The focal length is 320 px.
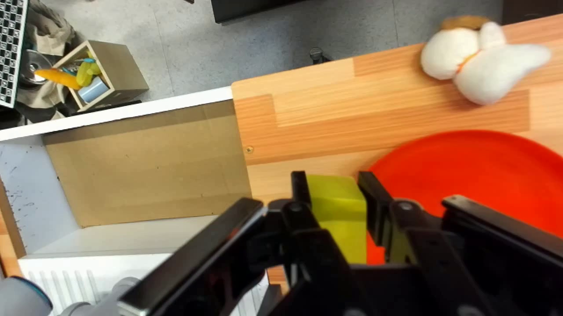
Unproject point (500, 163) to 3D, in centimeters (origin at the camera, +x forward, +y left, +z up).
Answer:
(24.6, -16.7, -0.3)

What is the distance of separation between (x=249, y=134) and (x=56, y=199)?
14.15 inches

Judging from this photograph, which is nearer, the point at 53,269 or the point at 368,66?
the point at 368,66

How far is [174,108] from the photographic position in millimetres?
332

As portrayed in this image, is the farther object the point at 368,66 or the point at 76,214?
the point at 76,214

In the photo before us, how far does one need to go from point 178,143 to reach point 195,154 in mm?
27

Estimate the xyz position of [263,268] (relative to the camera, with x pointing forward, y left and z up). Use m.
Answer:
(0.122, 0.006, -0.042)

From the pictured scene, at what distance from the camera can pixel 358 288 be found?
0.077 meters

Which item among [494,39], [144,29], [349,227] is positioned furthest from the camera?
[144,29]

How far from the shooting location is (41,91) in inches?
37.58

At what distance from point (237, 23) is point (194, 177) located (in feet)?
1.909

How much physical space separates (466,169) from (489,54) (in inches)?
3.63

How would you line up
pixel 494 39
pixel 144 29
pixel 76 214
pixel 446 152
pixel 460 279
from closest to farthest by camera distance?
pixel 460 279 → pixel 494 39 → pixel 446 152 → pixel 76 214 → pixel 144 29

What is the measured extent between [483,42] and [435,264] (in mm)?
181

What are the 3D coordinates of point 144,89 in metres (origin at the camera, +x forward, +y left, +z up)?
(0.950, 0.401, 0.204)

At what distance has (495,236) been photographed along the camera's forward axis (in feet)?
0.354

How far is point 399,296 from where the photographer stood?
86 millimetres

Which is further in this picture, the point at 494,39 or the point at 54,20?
the point at 54,20

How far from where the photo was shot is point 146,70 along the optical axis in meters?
0.957

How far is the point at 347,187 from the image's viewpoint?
170 mm

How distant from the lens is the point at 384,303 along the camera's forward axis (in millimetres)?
82

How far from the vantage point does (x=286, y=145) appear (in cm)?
28.8
